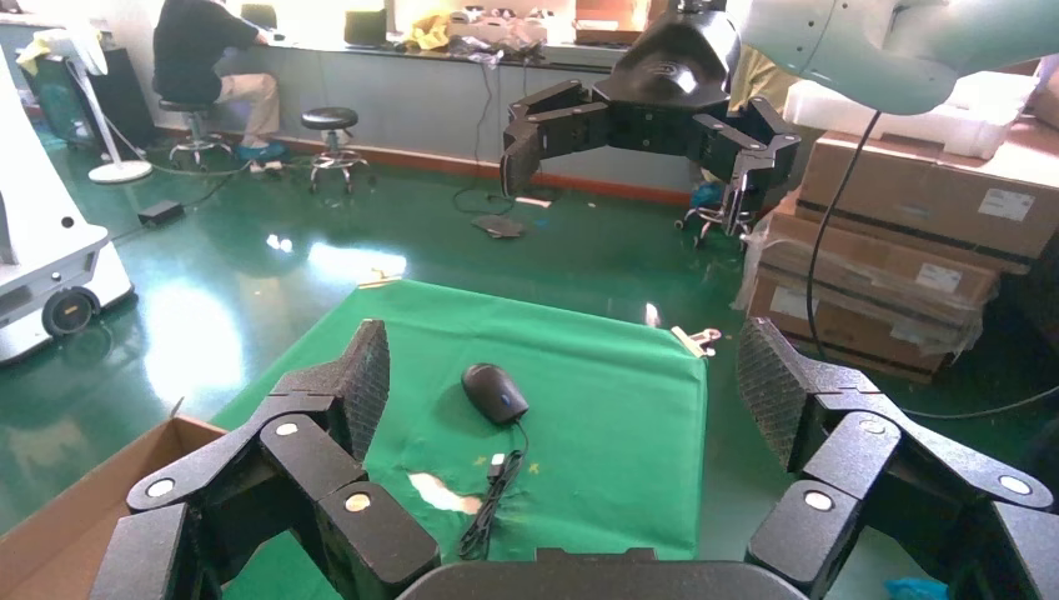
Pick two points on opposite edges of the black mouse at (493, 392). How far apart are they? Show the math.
Real size ≈ 5.7 cm
Edges: (475, 406), (512, 380)
Size in pixels = sqrt((512 - 475)^2 + (406 - 380)^2) = 45 px
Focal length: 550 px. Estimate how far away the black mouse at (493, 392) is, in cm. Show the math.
Distance = focal length * real size / size in pixels = 550 * 5.7 / 45 = 69.7 cm
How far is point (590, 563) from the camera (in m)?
0.072
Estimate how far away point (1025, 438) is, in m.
1.518
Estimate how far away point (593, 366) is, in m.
0.765
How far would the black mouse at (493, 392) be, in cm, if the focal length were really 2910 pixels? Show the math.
Distance = focal length * real size / size in pixels = 2910 * 5.7 / 45 = 368.6 cm
